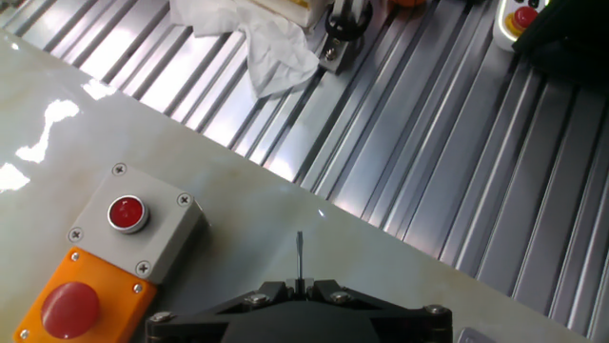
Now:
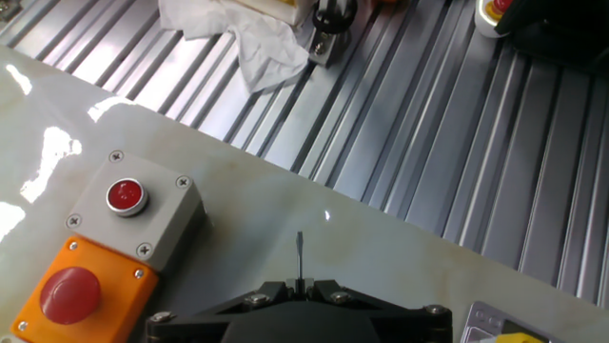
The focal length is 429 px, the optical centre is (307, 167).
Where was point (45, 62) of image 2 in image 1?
[52, 54]
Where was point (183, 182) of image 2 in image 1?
[184, 200]
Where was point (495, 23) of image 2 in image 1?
[515, 38]
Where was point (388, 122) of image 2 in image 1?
[395, 136]
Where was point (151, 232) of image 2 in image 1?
[151, 250]
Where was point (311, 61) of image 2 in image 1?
[321, 67]
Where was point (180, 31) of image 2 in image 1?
[190, 27]
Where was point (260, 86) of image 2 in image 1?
[267, 91]
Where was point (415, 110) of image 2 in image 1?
[423, 124]
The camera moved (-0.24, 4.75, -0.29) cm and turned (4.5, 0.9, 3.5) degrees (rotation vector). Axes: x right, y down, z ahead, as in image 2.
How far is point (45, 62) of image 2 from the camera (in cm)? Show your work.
Same point in image 1: (52, 54)
Lens distortion: small
Without the rotation = (52, 54) rotated by (-4.5, -0.9, -3.5) degrees = (42, 104)
Disparity in y = 104 - 62 = 42 px
Pixels from centre = 104 - 167 = -63 px
Depth = (focal length * move down - pixels from centre * move ahead) / disparity = (429 * 4.75 - (-63) * (-0.29)) / 42 = (2037.75 - 18.27) / 42 = 2019.48 / 42 = 48.1 cm
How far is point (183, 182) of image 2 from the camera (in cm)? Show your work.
Same point in image 1: (184, 200)
Lens distortion: small
Without the rotation = (184, 200) rotated by (-4.5, -0.9, -3.5) degrees = (179, 242)
Disparity in y = 242 - 182 = 60 px
Pixels from centre = 242 - 167 = 75 px
Depth = (focal length * move down - pixels from centre * move ahead) / disparity = (429 * 4.75 - 75 * (-0.29)) / 60 = (2037.75 - (-21.75)) / 60 = 2059.5 / 60 = 34.3 cm
